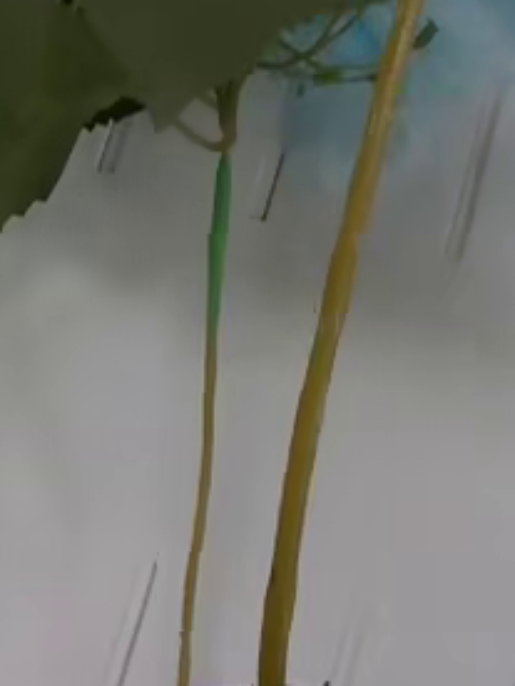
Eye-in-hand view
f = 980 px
Point (133, 538): more than 18 inches from the lens or not? (Y/N)
Answer:
N
Estimate the camera's range to point (100, 498). Roughly is fine.
Answer:
Around 11 inches
What's the depth to point (65, 644)? Roughly is fine.
Answer:
Around 11 inches
What's the as-the-crow-flies distance from point (302, 630) to point (133, 538)? Roughly is fine.
Answer:
Around 2 inches
Kindly provide the distance between point (125, 135) and point (207, 398). Roughly is fine.
Answer:
Around 3 inches
Depth of point (207, 398) from the viewer? Roughly is fine.
Answer:
Around 11 inches
Checking: how far is point (366, 272) from my camera right now? Roughly is fine.
Answer:
Around 11 inches
